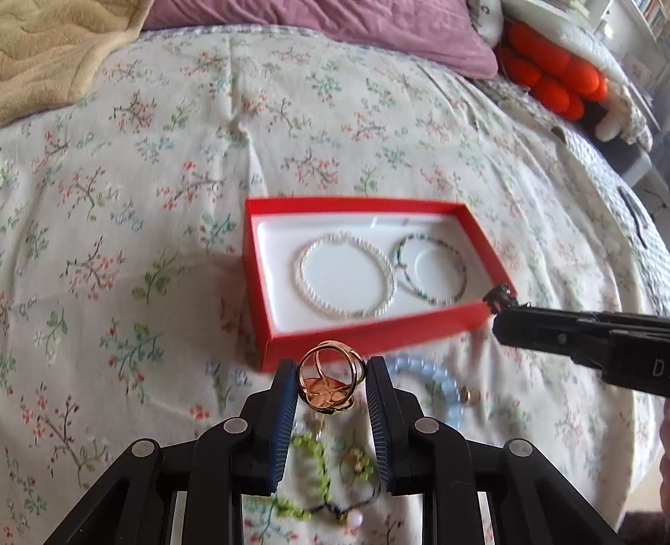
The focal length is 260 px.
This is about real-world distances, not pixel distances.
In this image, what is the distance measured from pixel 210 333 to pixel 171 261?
0.063 m

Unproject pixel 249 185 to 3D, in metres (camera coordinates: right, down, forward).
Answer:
(-0.074, -0.083, 0.249)

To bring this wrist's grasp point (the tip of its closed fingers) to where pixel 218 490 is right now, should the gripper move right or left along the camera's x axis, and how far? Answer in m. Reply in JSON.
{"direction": "left", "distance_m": 0.026}

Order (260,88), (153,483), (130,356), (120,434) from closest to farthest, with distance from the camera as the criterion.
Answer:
1. (153,483)
2. (120,434)
3. (130,356)
4. (260,88)

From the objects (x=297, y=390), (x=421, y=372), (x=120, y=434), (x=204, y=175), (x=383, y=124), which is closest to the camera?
(x=297, y=390)

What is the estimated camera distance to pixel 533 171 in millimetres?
417

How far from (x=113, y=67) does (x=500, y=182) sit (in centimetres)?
55.6

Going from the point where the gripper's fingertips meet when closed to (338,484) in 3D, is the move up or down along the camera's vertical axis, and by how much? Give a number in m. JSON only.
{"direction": "down", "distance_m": 0.090}

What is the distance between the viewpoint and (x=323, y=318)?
0.571 feet

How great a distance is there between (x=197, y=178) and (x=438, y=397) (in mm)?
263

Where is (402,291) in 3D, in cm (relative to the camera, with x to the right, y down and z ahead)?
(4.5, 0.7, 20.1)

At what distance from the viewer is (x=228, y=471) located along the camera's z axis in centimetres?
6.1

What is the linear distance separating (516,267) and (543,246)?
88 mm

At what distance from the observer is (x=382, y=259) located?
0.691 feet

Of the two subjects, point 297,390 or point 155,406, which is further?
point 155,406

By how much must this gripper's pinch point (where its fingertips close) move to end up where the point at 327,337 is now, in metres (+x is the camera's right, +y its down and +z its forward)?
(-0.004, -0.007, 0.021)

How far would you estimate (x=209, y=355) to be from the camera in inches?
6.86

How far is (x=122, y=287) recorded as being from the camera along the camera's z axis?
17.6 cm

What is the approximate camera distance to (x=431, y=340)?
8.77 inches

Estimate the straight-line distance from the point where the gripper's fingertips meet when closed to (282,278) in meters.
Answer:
0.069

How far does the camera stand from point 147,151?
0.781ft

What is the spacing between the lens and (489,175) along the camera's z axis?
1.210ft

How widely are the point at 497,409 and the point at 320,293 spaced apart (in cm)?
17.5

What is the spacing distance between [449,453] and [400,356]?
0.479 feet

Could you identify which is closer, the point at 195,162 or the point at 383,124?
the point at 195,162

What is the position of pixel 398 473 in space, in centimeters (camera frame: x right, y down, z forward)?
(1.6, 4.8, 6.6)

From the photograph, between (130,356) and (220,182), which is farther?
(220,182)
